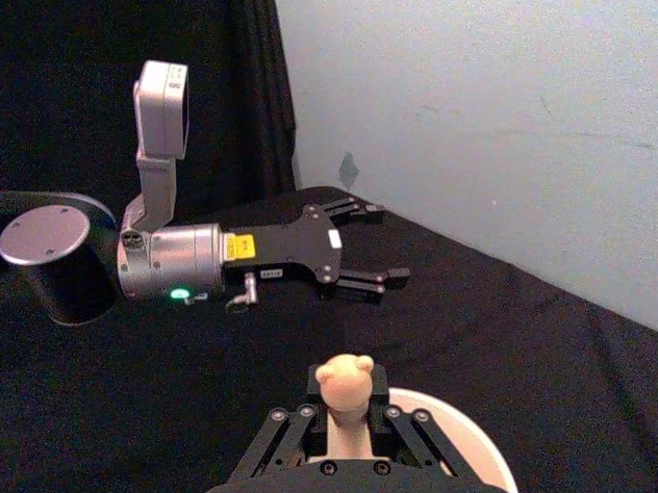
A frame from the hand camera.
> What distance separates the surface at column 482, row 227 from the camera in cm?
56.5 cm
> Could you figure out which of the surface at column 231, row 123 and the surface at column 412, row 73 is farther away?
The surface at column 231, row 123
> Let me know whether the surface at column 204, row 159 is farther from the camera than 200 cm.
No
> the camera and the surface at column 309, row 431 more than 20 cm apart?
No
